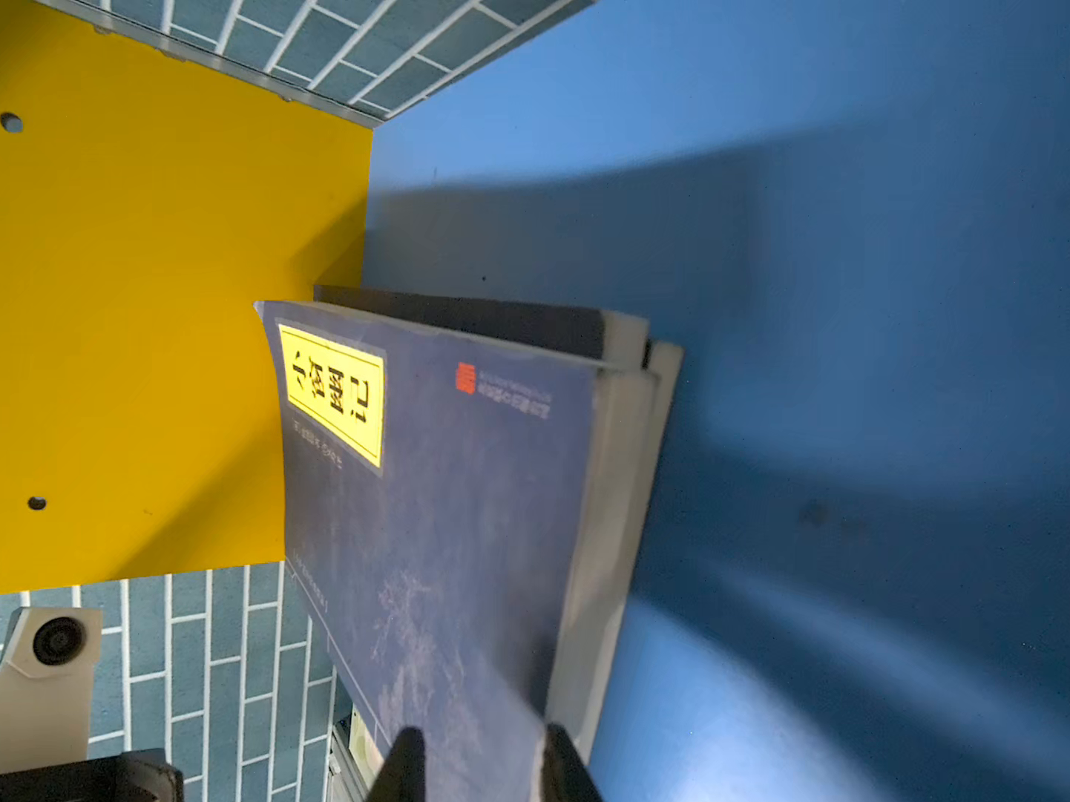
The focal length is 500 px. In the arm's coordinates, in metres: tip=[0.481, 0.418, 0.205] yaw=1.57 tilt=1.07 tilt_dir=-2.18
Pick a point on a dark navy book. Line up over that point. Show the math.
Dark navy book: pixel (438, 428)
Spot straight below the gripper: (572, 712)
Gap right in the picture: about -0.020 m
Gap up in the picture: about 0.059 m
Picture right, in the arm's axes = (cos(yaw), sin(yaw)) = (cos(1.57), sin(1.57)) = (0.001, 1.000)
Picture up, in the arm's axes = (-sin(yaw), cos(yaw)) = (-1.000, 0.001)
Move = gap right * picture right + gap up * picture up = -0.020 * (0.001, 1.000) + 0.059 * (-1.000, 0.001) = (-0.059, -0.020) m
New position = tip + move = (0.481, 0.418) + (-0.059, -0.020) = (0.422, 0.398) m
Distance to move = sqrt((-0.059)^2 + (-0.020)^2) = 0.062 m
Already lined up (within 0.02 m)? 0.062 >= 0.02, so no
